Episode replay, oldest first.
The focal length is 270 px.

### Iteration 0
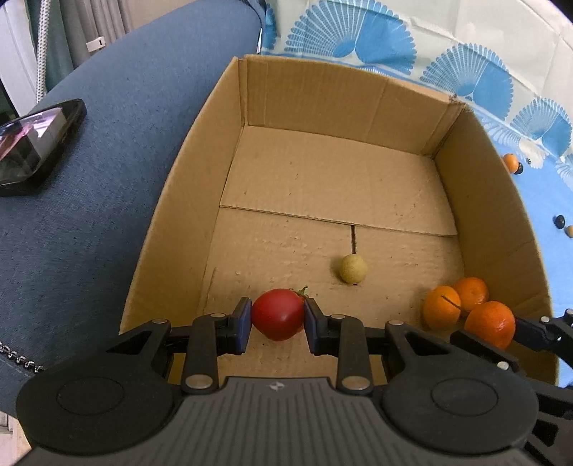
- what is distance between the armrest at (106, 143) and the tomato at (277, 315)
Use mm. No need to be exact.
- About 161 mm.
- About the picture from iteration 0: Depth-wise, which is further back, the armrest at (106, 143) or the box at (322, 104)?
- The box.

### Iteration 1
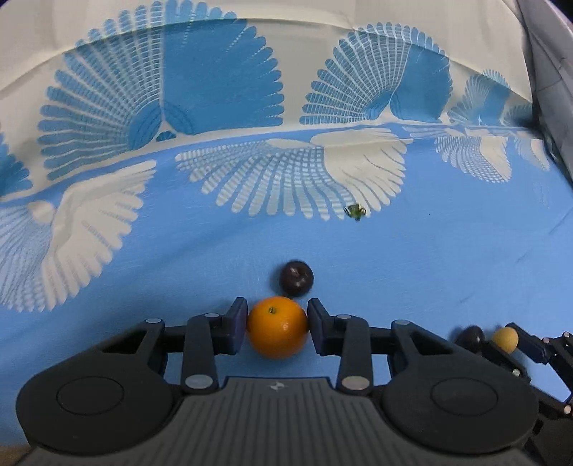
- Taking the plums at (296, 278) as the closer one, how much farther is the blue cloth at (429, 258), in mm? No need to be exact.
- About 37 mm.

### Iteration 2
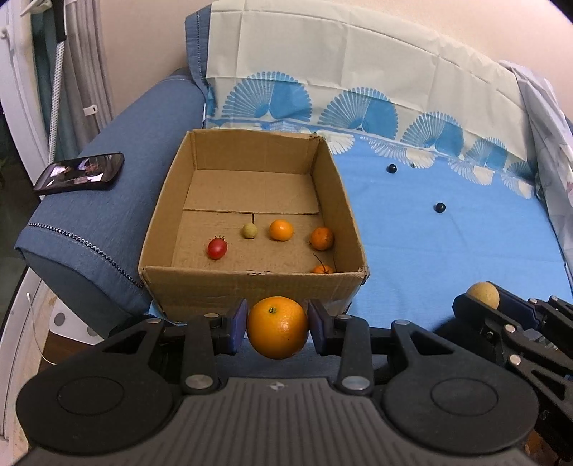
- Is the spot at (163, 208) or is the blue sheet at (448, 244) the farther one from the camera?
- The blue sheet at (448, 244).
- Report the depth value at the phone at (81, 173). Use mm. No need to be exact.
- About 317 mm.
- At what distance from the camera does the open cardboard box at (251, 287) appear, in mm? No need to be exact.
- About 315 mm.

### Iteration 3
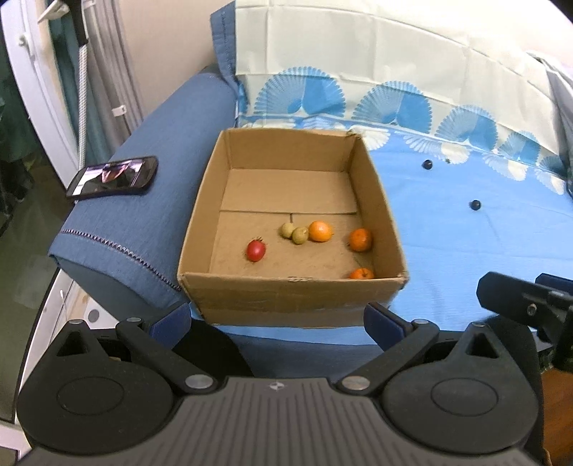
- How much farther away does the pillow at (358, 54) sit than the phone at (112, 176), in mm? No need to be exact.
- About 257 mm.
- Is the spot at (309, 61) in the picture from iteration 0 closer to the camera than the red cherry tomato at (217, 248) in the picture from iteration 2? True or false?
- True.
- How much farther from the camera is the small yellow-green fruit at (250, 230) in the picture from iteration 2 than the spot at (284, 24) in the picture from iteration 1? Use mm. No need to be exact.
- 247 mm.
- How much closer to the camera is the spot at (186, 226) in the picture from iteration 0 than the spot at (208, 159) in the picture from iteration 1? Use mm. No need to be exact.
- 78 mm.
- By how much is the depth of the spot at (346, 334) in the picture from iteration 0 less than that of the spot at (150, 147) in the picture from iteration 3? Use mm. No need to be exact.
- 337 mm.
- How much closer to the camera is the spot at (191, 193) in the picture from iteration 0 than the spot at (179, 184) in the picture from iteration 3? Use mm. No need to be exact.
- 225 mm.
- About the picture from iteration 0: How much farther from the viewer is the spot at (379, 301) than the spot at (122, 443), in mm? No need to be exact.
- About 191 mm.
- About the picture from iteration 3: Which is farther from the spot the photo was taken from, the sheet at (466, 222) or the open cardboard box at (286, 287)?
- The sheet.
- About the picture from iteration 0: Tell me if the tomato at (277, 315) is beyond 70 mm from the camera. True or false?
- True.
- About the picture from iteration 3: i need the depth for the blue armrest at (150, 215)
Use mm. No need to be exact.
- About 346 mm.
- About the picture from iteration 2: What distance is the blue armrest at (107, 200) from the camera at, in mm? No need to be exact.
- About 322 mm.
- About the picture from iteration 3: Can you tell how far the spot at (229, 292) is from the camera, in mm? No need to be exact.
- About 320 mm.
